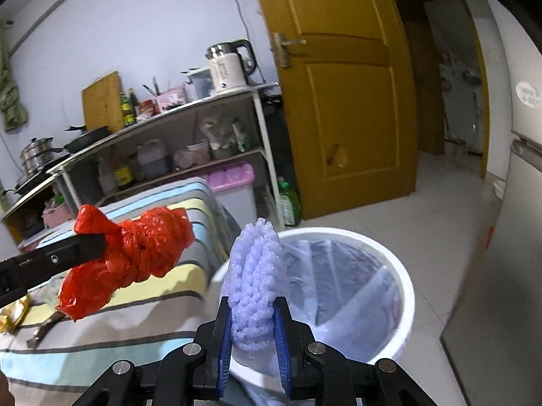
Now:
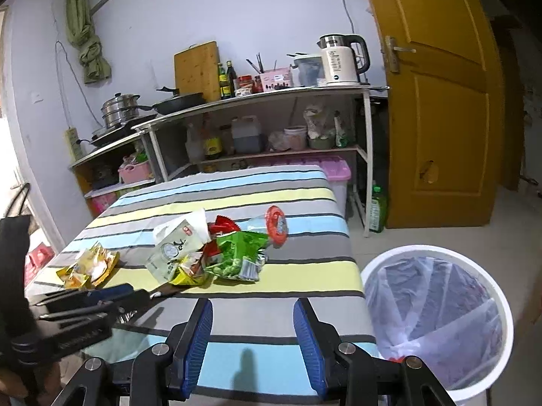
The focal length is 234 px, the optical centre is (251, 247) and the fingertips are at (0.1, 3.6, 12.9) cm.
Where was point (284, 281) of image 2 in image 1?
[142, 291]
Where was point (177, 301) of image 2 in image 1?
[63, 324]
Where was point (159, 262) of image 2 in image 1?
[52, 295]
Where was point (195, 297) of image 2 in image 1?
[74, 318]
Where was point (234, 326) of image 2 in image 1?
[95, 335]
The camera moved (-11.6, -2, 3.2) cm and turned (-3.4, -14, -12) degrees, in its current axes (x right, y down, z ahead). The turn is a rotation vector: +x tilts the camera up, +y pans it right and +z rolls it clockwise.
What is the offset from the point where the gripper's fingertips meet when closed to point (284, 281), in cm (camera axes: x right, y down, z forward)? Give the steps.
Same point in image 1: (142, 291)
Lens distortion: too large to triangulate
Depth by eye ≈ 23.7 cm
Right of the camera ≈ 3.4 cm
Down from the camera ≈ 3.6 cm
From the fingertips = (right, down, depth) - fingertips = (3.4, 3.6, 23.7) - (0.1, 3.6, 12.9) = (3.3, 0.0, 10.8) cm
Between the fingers? no
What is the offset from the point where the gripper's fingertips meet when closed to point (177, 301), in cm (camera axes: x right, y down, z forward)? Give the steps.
Same point in image 1: (63, 324)
Lens distortion: too large to triangulate
Depth by eye ≈ 24.1 cm
Right of the camera ≈ -8.0 cm
Down from the camera ≈ 5.9 cm
From the fingertips = (right, down, depth) - fingertips = (-8.0, 5.9, 24.1) - (0.1, 3.6, 12.9) = (-8.1, 2.3, 11.2) cm
Between the fingers? no
